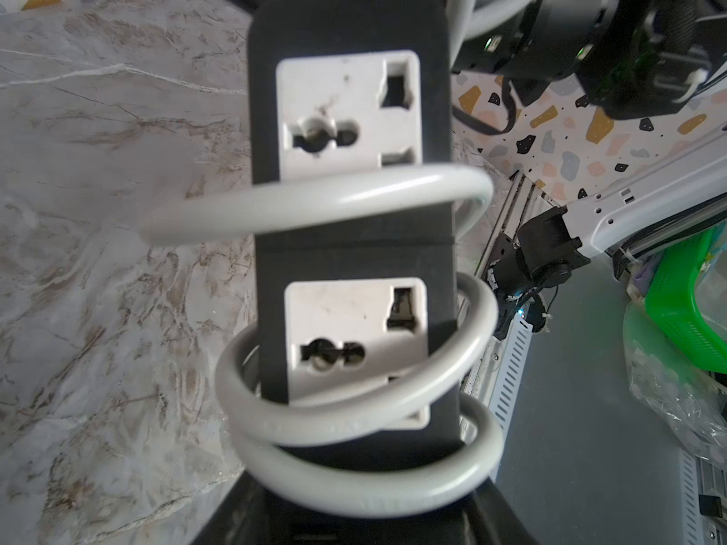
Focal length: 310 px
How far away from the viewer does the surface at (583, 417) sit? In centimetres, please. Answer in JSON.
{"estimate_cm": 47.3}
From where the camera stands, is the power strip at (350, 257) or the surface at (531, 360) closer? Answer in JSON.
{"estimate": "power strip at (350, 257)"}
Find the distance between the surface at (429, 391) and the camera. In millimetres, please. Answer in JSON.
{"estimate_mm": 63}
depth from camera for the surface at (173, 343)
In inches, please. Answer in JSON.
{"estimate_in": 12.5}
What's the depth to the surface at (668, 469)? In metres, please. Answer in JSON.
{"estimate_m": 0.493}
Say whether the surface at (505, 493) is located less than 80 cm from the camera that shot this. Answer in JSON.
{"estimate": true}
